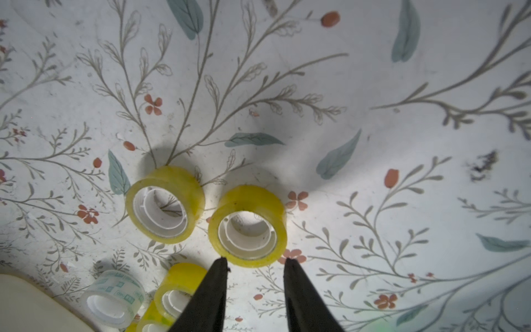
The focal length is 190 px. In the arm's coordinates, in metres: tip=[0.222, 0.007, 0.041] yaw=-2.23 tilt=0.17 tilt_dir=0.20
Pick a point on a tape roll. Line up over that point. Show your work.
Tape roll: at (247, 235)
Where the gripper would land: (264, 231)
Offset right in the picture ≈ -0.013 m
Offset up in the picture ≈ -0.013 m
Picture right, in the arm's axes = (cos(yaw), sin(yaw)) = (cos(-2.23), sin(-2.23)) = (-0.612, -0.790)
Picture up, in the arm's axes = (-sin(yaw), cos(yaw)) = (0.790, -0.612)
Move = offset right * picture right + offset up * picture up = -0.013 * (-0.612, -0.790) + (-0.013) * (0.790, -0.612) = (-0.002, 0.018) m
New position = tip + move = (0.222, 0.007) + (-0.002, 0.018) = (0.220, 0.025) m
Length of the move = sqrt((-0.002)^2 + 0.018^2) = 0.018 m
Lined up to begin with (within 0.02 m)? 0.018 < 0.02, so yes
